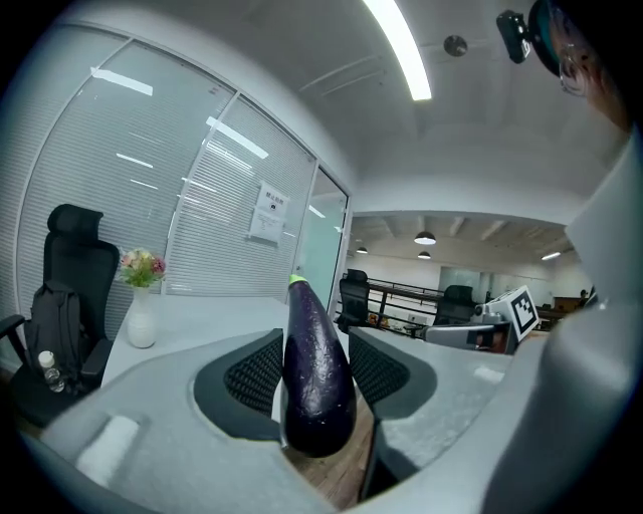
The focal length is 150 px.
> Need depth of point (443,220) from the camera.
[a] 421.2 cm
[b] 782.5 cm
[a]
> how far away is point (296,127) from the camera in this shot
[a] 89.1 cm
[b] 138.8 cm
[b]
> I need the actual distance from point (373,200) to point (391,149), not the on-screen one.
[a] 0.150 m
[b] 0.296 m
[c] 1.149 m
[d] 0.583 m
[c]
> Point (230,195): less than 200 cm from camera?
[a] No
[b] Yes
[b]
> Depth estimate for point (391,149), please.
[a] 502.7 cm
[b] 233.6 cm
[b]
